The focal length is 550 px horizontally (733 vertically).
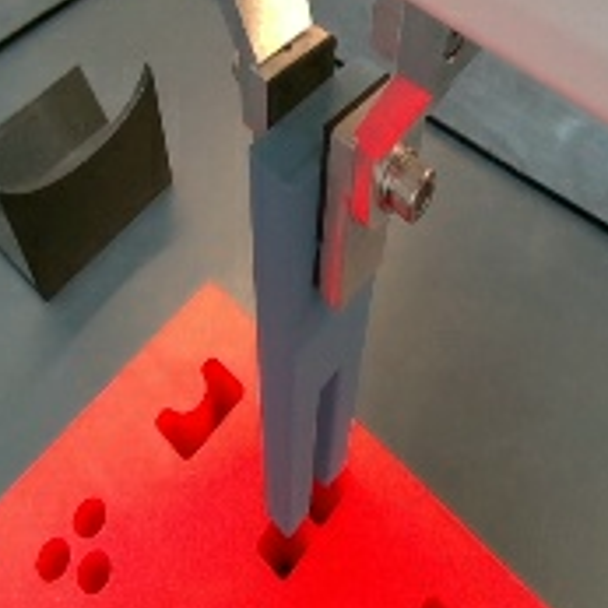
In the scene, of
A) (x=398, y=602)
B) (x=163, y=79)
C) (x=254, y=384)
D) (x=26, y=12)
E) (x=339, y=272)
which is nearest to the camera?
(x=339, y=272)

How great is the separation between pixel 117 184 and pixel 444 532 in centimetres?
27.3

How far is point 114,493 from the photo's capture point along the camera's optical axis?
0.25 metres

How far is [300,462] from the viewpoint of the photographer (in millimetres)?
201

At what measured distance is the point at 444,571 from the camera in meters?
0.23

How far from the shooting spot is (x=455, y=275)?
14.87 inches

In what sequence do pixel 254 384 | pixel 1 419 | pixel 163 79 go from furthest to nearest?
pixel 163 79 → pixel 1 419 → pixel 254 384

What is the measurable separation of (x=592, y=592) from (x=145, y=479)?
22.7 centimetres

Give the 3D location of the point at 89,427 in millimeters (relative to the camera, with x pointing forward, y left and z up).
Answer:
(264, 105, -45)

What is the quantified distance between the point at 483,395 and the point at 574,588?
0.303ft

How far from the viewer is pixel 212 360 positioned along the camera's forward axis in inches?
11.21

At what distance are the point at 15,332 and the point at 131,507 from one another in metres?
0.17

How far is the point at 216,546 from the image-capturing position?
236 mm

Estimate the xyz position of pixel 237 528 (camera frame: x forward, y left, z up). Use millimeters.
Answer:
(240, 30, -75)

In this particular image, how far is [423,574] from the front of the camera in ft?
0.76

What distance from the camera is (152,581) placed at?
22.8 centimetres

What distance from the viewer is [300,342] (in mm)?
162

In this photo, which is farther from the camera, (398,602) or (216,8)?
(216,8)

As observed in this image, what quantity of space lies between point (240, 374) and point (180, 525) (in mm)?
65

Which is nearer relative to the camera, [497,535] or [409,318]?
[497,535]

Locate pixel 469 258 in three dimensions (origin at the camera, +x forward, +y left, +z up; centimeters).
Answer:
(38.5, -11.3, 2.3)

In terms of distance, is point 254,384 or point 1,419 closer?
point 254,384

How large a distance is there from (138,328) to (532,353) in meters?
0.25
